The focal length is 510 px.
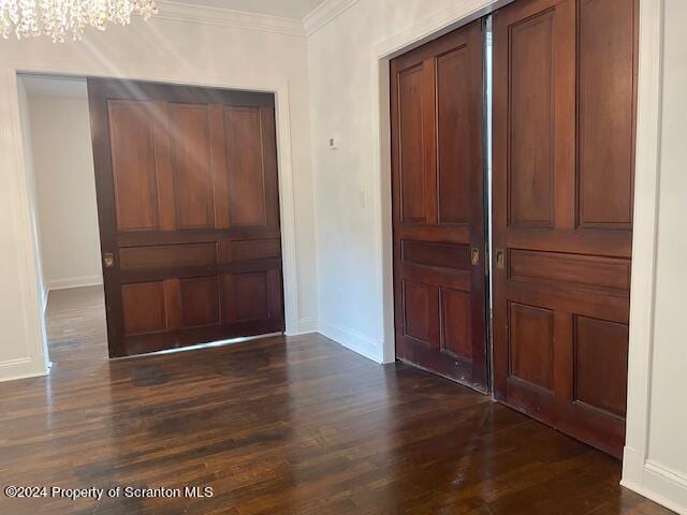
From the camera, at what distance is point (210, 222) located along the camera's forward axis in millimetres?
4367

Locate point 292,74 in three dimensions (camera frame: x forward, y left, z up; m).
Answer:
(4.49, 0.44, 1.60)

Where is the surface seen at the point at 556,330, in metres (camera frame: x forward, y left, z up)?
(2.57, -1.06, -0.37)

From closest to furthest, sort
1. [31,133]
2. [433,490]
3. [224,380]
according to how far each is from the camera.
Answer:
[433,490] < [224,380] < [31,133]

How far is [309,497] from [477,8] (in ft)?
8.22

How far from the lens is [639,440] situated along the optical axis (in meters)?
2.07

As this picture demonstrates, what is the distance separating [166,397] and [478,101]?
259 centimetres

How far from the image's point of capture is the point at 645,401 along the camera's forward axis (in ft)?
6.66

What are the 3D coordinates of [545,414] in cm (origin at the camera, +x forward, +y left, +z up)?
(267, -105, -81)

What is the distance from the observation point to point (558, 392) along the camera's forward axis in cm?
258

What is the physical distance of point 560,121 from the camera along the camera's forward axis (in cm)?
244

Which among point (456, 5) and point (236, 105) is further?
point (236, 105)

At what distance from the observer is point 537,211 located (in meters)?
2.61

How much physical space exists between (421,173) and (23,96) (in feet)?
16.9

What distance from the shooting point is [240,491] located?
2141 mm

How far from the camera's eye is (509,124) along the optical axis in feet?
8.97

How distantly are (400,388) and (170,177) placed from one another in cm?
249

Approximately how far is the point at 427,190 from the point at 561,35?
48.1 inches

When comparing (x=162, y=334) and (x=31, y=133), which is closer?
(x=162, y=334)

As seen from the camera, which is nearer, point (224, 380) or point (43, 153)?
point (224, 380)

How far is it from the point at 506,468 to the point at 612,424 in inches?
20.8

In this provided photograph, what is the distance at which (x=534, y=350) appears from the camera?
272cm

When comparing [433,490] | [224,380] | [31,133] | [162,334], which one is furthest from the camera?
[31,133]
